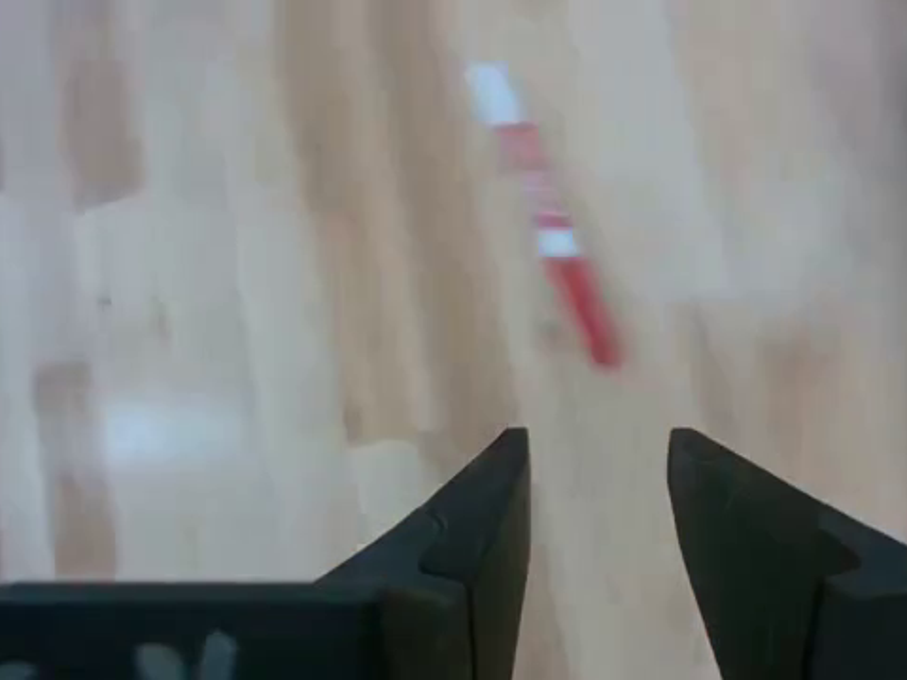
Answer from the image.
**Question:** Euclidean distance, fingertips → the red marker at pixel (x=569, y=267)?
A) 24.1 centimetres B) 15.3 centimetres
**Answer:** B) 15.3 centimetres

